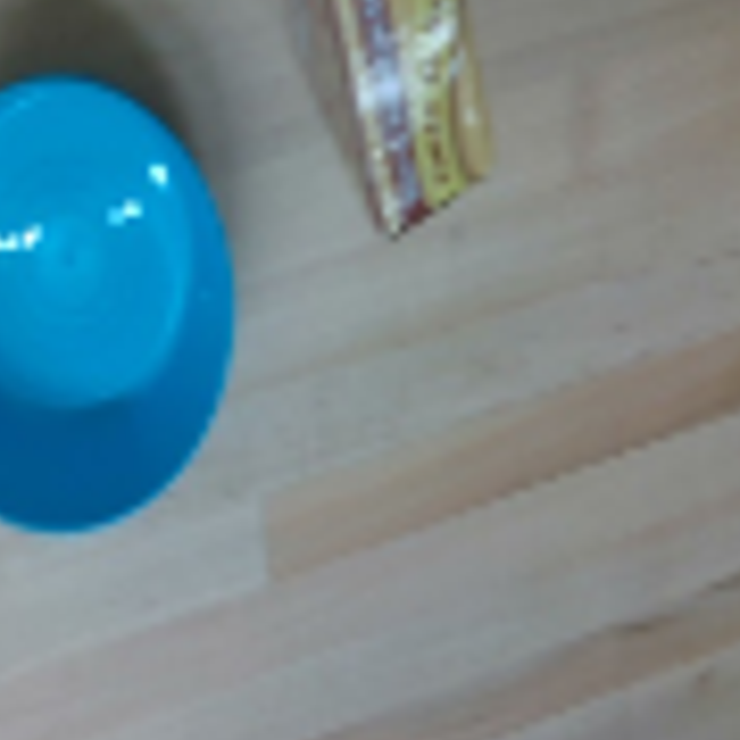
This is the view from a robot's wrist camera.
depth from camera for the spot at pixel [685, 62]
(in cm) About 45.0 cm.
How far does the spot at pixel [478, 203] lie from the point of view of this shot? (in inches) About 17.6 in.
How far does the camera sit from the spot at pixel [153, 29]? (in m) About 0.392 m.
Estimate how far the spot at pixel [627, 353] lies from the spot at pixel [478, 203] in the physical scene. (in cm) About 9.9 cm.
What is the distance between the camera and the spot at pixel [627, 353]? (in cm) About 48.9 cm.
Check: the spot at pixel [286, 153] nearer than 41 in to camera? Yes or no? Yes.
